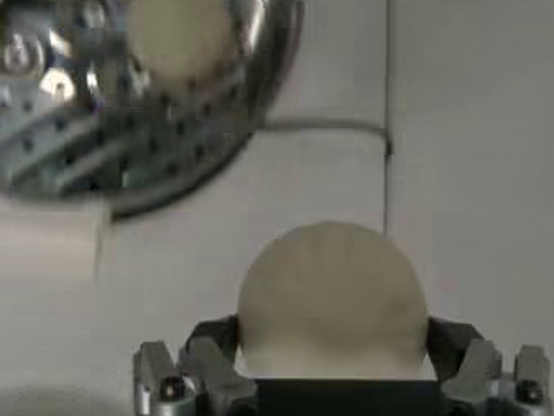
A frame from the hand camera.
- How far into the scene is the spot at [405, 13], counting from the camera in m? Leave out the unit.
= 0.622
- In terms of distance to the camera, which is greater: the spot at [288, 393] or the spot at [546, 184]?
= spot at [546, 184]
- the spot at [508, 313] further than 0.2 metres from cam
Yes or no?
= Yes
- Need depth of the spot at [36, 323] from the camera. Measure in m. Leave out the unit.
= 0.471
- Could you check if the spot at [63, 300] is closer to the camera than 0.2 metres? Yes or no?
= No
